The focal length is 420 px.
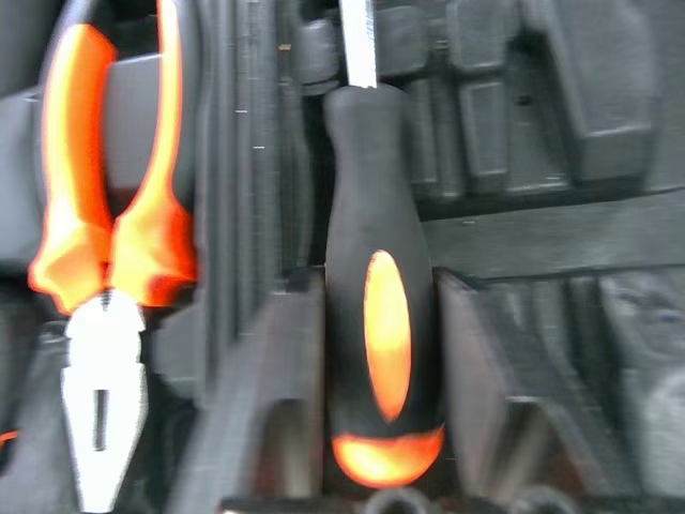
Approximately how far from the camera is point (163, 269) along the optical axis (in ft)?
0.331

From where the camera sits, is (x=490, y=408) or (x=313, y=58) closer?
(x=490, y=408)

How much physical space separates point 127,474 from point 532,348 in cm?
9.2

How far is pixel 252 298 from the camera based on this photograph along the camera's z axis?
0.309ft

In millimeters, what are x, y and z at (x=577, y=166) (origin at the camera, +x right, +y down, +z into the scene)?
(53, -21, 94)

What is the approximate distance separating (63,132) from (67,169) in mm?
11

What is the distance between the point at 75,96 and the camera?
0.119 m

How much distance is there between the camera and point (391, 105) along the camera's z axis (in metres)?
0.091

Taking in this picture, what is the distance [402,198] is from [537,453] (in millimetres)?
49

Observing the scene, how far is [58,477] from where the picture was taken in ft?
0.329

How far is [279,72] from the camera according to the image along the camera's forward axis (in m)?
0.104

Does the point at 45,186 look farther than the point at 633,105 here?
Yes

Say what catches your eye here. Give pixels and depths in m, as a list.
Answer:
- handle (385, 322): 0.075 m

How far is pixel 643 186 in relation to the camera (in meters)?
0.095

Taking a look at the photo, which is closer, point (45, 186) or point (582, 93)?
point (582, 93)

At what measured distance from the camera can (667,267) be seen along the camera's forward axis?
0.094 m

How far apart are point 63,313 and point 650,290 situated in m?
0.138

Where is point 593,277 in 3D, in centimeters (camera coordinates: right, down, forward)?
(5.6, 0.4, 9.4)
